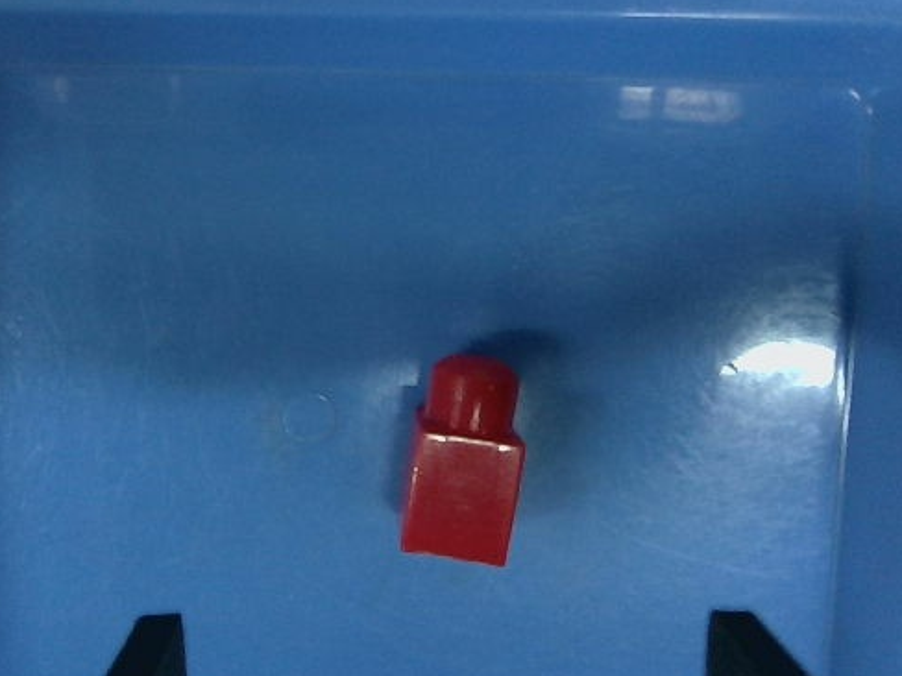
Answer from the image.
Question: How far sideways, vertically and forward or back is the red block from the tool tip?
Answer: 1.1 centimeters right, 1.1 centimeters up, 8.6 centimeters forward

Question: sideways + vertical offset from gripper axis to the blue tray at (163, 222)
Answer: 8.1 centimeters left, 7.6 centimeters up

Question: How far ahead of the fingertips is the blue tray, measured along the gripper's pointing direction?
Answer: 11.3 centimeters

